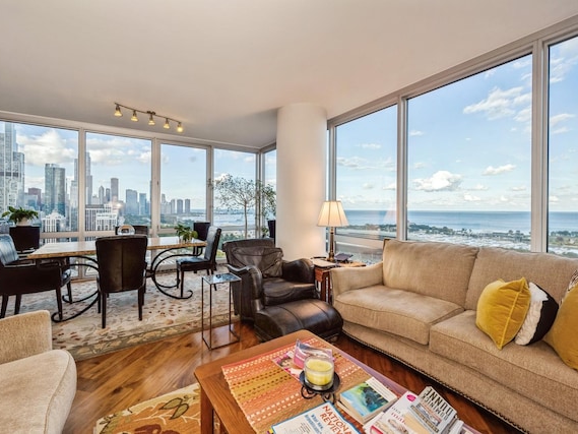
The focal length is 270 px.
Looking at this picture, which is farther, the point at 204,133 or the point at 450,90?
the point at 204,133

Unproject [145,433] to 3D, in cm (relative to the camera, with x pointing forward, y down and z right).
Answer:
(147, 119, -79)

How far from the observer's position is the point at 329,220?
3.25 metres

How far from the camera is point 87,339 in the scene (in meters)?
2.52

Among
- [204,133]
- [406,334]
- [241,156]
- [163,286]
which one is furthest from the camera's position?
[241,156]

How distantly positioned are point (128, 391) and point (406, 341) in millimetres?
2024

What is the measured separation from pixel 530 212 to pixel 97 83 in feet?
15.4

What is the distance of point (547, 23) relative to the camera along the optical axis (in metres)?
2.22

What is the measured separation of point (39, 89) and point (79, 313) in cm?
274

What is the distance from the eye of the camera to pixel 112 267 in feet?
9.11

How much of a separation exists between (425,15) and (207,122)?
342 cm

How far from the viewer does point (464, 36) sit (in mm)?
2340

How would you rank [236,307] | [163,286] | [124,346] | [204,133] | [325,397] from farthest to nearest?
[204,133] > [163,286] > [236,307] > [124,346] > [325,397]

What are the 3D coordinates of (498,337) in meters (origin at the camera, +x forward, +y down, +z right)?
(1.58, 0.70, 1.21)

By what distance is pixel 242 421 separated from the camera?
3.39 ft

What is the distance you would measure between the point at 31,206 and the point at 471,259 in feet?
19.7

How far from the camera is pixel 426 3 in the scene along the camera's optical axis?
1.95m

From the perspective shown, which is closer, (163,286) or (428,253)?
(428,253)

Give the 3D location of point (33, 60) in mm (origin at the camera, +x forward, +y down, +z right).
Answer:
(2625, -1542, -2521)

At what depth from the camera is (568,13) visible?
2112mm

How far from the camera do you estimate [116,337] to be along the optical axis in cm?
257

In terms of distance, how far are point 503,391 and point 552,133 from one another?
2.15 m

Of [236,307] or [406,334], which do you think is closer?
[406,334]
